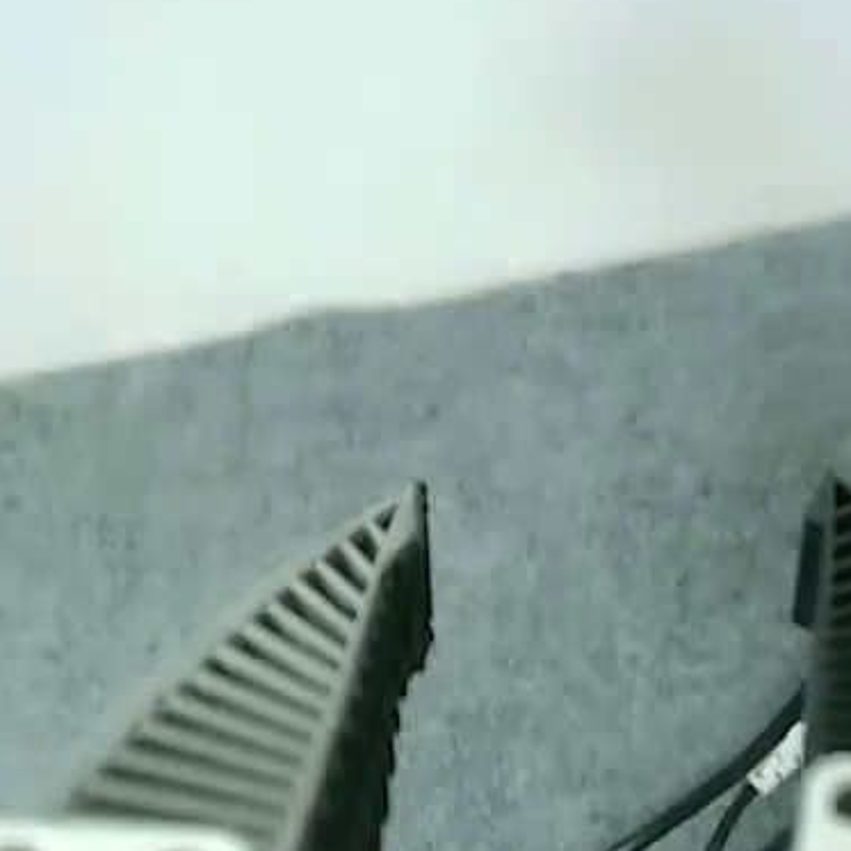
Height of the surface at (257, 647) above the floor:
24.8 cm
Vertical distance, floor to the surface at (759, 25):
10.7 cm
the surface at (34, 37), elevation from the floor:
15.5 cm
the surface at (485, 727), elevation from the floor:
0.0 cm
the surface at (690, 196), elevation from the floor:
3.0 cm
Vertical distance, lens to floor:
33.8 cm
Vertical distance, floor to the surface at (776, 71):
8.5 cm
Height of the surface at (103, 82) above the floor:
13.4 cm
